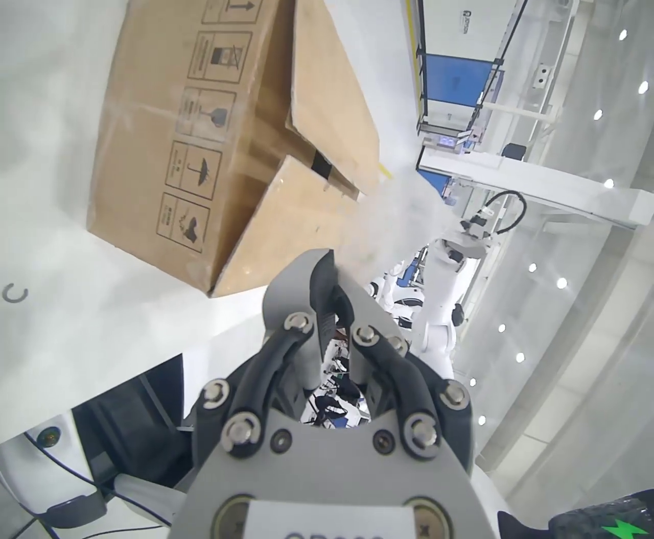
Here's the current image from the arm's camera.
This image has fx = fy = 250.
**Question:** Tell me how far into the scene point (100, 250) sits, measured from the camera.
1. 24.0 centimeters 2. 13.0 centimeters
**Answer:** 1

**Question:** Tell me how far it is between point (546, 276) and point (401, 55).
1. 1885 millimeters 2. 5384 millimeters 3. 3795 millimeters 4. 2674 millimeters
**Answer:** 2

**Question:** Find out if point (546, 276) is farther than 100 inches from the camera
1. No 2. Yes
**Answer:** 2

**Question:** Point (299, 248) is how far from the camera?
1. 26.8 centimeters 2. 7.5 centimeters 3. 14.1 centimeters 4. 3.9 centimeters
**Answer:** 1

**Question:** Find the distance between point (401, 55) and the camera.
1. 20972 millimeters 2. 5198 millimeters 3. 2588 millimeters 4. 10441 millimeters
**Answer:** 3

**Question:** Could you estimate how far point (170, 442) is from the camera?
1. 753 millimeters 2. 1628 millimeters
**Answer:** 1

